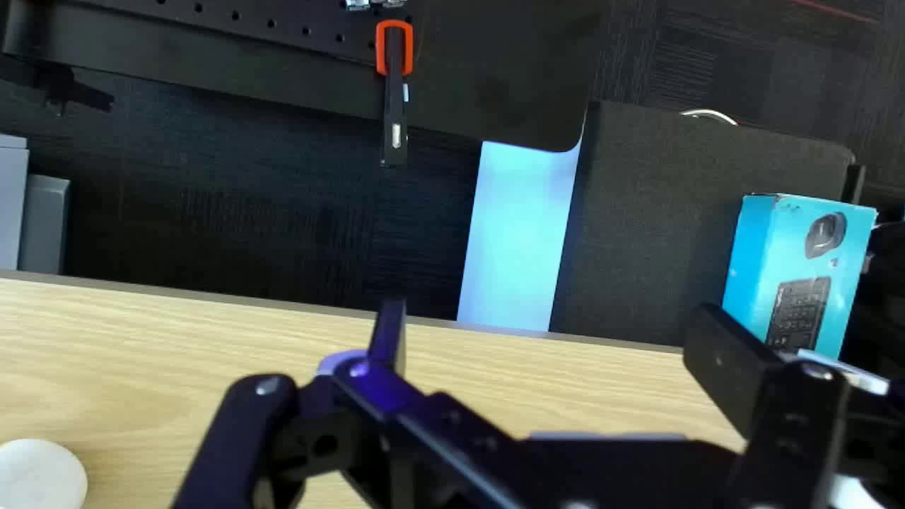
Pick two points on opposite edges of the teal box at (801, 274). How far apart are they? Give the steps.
True size ≈ 17.3 cm
Opposite edges: (730, 261), (856, 284)
Size in pixels = √((856 - 730)² + (284 - 261)²) = 128 px
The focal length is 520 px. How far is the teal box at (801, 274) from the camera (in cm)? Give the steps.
Distance = focal length · true size / size in pixels = 520 · 17.3 / 128 = 70.3 cm
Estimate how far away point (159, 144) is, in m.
1.030
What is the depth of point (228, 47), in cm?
39.4
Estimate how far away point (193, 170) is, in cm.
105.0
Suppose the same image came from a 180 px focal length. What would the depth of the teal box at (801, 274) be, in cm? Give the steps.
Distance = focal length · true size / size in pixels = 180 · 17.3 / 128 = 24.3 cm
